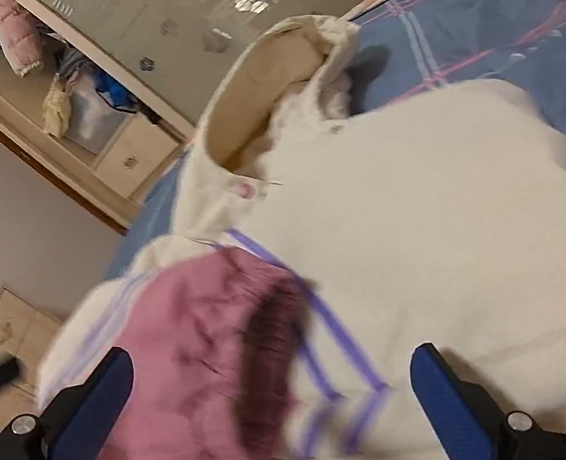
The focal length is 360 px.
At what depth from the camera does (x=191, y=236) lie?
37.4cm

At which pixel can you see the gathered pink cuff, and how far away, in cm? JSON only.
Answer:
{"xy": [232, 354], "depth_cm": 16.9}

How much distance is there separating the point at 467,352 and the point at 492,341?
1.0 cm

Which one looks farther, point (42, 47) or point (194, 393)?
point (42, 47)

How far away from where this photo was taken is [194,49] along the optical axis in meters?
0.89

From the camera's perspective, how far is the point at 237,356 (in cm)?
16.7

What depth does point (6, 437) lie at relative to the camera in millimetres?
52

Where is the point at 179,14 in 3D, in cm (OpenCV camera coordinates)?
(-27.7, -59.2, 81.2)

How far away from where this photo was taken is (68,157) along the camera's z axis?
1.28 m

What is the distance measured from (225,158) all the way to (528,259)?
0.36 m

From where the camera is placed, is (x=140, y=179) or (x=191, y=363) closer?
(x=191, y=363)

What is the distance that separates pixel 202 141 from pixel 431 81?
24.9cm

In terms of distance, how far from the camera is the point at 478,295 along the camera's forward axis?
119 millimetres

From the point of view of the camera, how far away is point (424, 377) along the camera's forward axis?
9.8 cm

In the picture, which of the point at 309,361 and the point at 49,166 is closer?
the point at 309,361

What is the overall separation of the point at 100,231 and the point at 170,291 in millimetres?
2361

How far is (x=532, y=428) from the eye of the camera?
58 millimetres

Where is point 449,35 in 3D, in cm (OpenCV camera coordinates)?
(20.3, -24.0, 35.2)
